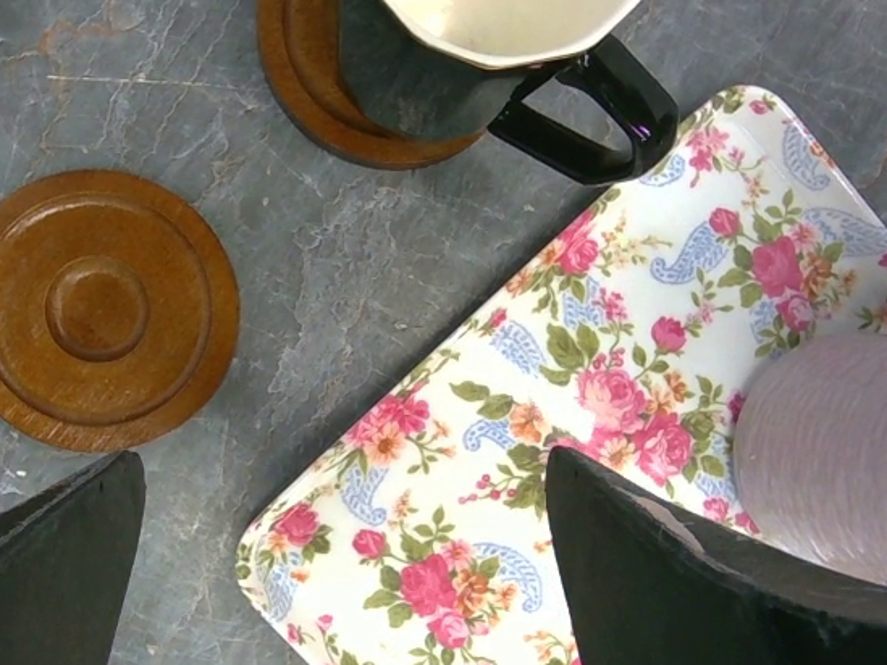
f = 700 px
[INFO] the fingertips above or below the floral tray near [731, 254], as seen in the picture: below
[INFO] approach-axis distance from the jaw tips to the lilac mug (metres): 0.052
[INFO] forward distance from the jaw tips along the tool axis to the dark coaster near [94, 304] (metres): 0.117
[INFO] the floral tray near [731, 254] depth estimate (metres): 0.297
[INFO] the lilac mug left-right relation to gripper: right
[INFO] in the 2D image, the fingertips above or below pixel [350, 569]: above
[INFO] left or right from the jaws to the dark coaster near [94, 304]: left
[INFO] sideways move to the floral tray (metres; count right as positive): 0.166
